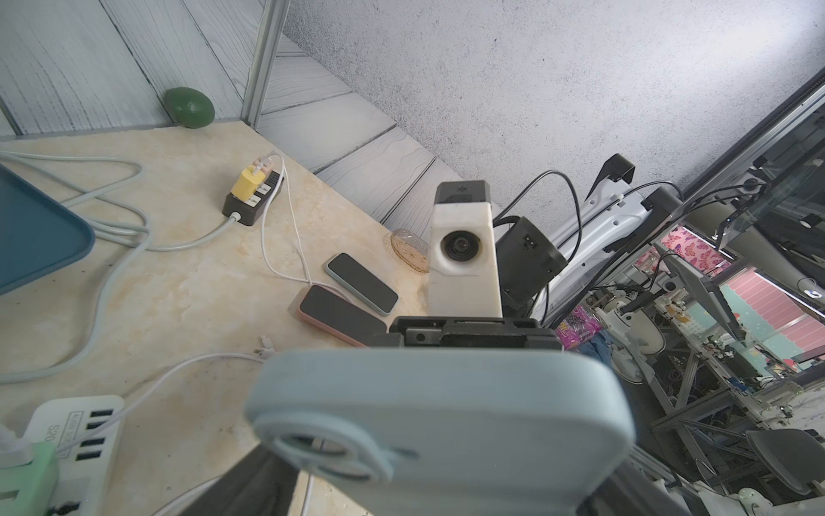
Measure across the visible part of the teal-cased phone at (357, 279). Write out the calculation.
Actual span ≈ 11.3 cm
Edges: (330, 258), (393, 308)
Span in pixels = √((393 − 330)² + (308 − 258)²) = 80 px
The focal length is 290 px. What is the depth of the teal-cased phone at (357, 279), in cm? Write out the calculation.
Depth = focal length × actual span ÷ span in pixels = 290 × 11.3 ÷ 80 = 41.0 cm
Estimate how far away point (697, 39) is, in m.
0.551
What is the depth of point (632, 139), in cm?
66.6
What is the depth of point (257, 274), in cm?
36.0
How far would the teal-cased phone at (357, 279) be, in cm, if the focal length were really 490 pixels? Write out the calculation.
Depth = focal length × actual span ÷ span in pixels = 490 × 11.3 ÷ 80 = 69.2 cm
